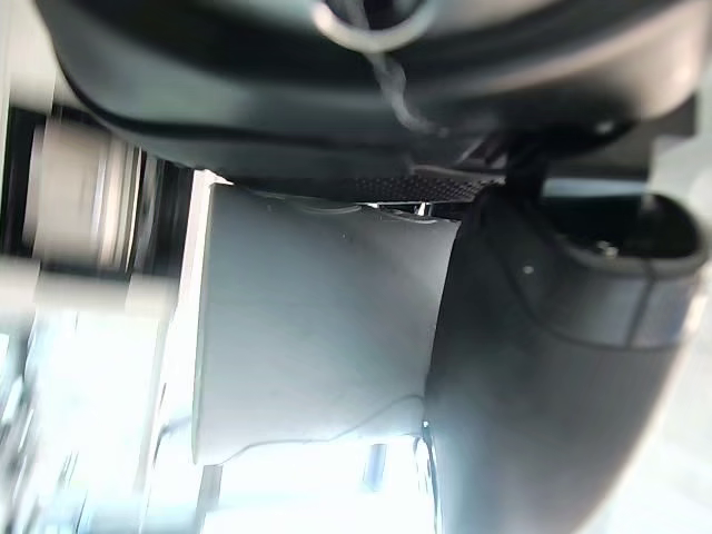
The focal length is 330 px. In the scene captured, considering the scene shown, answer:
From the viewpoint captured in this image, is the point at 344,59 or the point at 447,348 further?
the point at 447,348

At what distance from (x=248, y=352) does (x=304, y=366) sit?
0.013 metres

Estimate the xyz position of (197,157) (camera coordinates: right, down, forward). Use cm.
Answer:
(-3.3, -2.4, 6.3)

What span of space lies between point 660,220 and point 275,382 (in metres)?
0.079

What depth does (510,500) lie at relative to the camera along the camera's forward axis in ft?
0.200

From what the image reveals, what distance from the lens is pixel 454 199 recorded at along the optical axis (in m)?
0.077

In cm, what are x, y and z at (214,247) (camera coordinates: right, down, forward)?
(-3.6, -0.8, 7.7)

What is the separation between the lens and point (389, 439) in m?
0.081

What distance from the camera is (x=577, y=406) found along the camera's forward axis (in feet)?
0.170

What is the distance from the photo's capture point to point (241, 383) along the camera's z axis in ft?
0.250

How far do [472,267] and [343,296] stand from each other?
33mm

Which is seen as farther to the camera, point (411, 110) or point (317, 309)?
point (317, 309)

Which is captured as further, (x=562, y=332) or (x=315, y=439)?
(x=315, y=439)

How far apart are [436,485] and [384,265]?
0.052 meters

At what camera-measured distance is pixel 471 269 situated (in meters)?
0.063

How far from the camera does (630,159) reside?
0.159 ft

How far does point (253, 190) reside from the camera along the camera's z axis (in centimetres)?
7.9

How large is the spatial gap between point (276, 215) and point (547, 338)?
6.3cm

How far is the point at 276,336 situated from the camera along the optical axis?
77 millimetres

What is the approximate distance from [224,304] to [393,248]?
0.043 m

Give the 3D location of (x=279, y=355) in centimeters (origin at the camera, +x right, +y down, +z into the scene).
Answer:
(-2.1, 1.7, 7.7)
